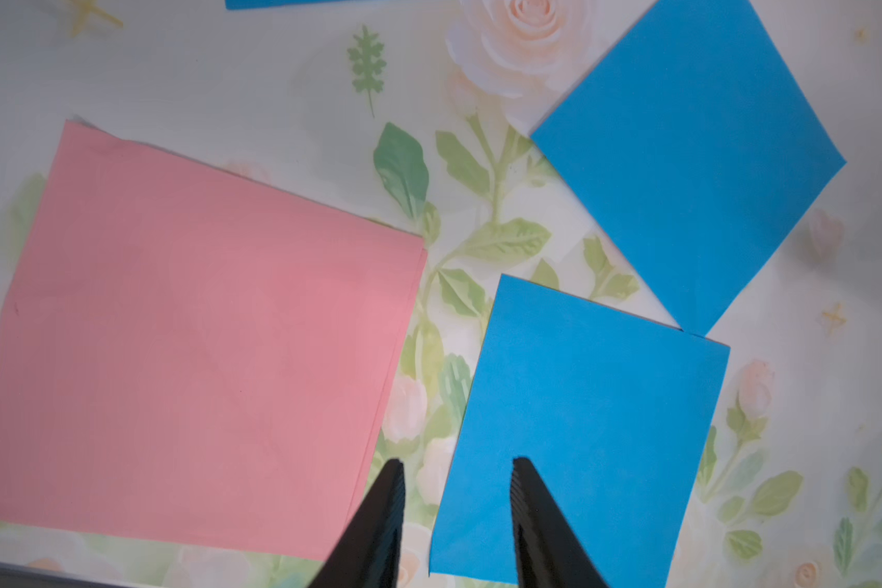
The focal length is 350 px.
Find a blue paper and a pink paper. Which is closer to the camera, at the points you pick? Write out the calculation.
Blue paper: at (595, 397), depth ≈ 23.8 cm
Pink paper: at (207, 310), depth ≈ 19.2 cm
Comparison: 19.2 < 23.8
Answer: pink paper
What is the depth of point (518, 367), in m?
0.228
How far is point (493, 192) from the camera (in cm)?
22.0
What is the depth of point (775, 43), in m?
0.254
